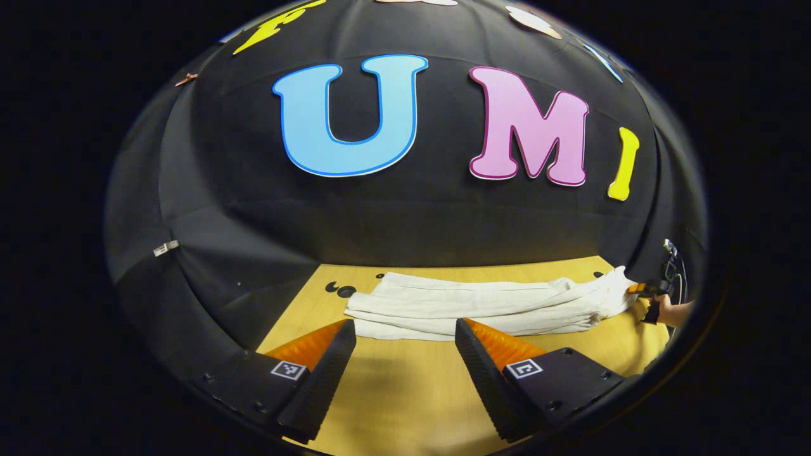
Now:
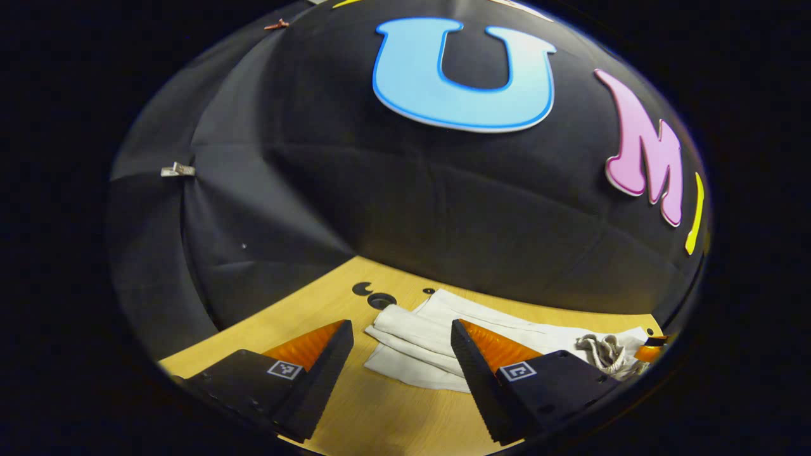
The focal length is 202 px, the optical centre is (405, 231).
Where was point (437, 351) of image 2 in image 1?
[390, 315]
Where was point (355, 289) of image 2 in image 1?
[327, 288]
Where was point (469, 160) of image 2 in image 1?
[366, 191]
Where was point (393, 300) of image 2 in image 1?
[354, 289]
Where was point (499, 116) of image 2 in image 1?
[377, 156]
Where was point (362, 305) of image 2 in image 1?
[335, 298]
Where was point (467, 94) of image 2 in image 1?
[351, 147]
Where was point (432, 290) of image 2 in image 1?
[382, 274]
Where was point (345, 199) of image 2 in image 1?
[297, 231]
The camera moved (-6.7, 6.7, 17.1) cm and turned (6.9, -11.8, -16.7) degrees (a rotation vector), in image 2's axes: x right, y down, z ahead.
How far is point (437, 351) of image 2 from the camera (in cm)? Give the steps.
In image 1: (390, 315)
Lens distortion: too large to triangulate
Depth by eye ≈ 23.9 cm
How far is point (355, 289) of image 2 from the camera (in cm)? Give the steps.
In image 1: (327, 288)
Lens distortion: too large to triangulate
Depth by eye ≈ 39.3 cm
